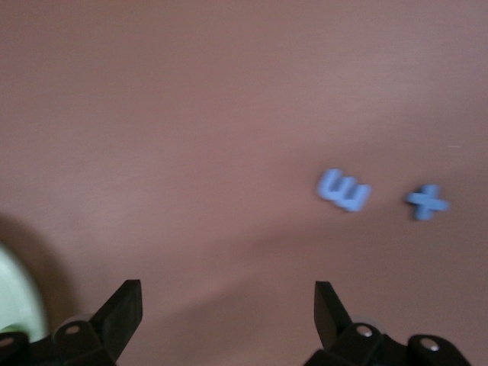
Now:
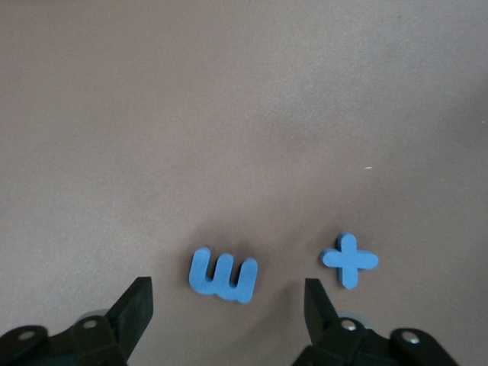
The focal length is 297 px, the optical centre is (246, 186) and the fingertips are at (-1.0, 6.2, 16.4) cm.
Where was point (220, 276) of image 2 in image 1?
[340, 189]
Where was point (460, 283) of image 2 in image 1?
out of view
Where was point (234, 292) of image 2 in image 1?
[348, 202]
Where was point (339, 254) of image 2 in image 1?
[422, 196]
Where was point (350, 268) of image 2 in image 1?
[428, 206]
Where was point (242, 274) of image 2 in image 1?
[356, 192]
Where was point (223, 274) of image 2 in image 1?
[342, 189]
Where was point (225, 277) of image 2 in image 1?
[344, 191]
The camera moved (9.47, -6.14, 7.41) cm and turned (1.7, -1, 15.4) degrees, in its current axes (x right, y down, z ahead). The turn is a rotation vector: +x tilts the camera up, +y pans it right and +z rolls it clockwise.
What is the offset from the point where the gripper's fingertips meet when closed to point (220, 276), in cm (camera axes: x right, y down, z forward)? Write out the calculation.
Same point in image 1: (340, 189)
Lens distortion: small
With the camera's turn undone = (340, 189) rotated by (-1.7, 1, -15.4) degrees = (344, 172)
Disparity in x = 344 - 220 = 124 px
Pixels from centre = 344 - 246 = 98 px
Depth = (focal length × move right - pixels from centre × move ahead) / disparity = (297 × 9.47 - 98 × 7.41) / 124 = (2812.59 - 726.18) / 124 = 2086.41 / 124 = 16.8 cm
Right of the camera = (x - centre x) × depth / focal length = (220 - 246) × 16.8 / 297 = -1.5 cm
Down from the camera = (y - centre y) × depth / focal length = (276 - 186) × 16.8 / 297 = 5.1 cm
From the fingertips = (right, down, depth) - fingertips = (-1.5, 5.1, 16.8) - (-1.0, 6.2, 16.4) = (-0.5, -1.1, 0.4) cm
Would closing now pinch that exact spot? maybe
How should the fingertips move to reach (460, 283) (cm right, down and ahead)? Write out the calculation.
Same point in image 1: out of view, so can't triangulate
Depth ≈ 16.7 cm
Right of the camera ≈ 12.2 cm
Down from the camera ≈ 5.5 cm
From the fingertips = (right, down, depth) - fingertips = (12.2, 5.5, 16.7) - (-1.0, 6.2, 16.4) = (13.2, -0.7, 0.3) cm
Would closing now pinch that exact spot? no
